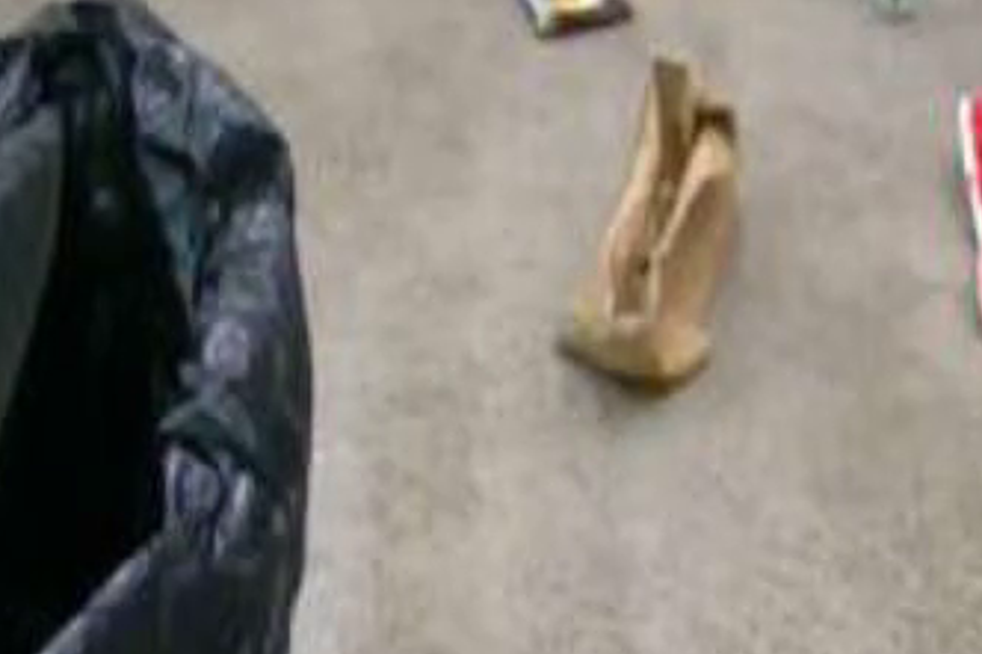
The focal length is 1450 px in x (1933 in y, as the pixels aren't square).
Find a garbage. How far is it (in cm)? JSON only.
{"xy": [637, 327], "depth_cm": 72.4}
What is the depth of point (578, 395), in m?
0.758
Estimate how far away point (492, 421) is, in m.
0.746
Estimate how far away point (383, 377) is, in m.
0.776
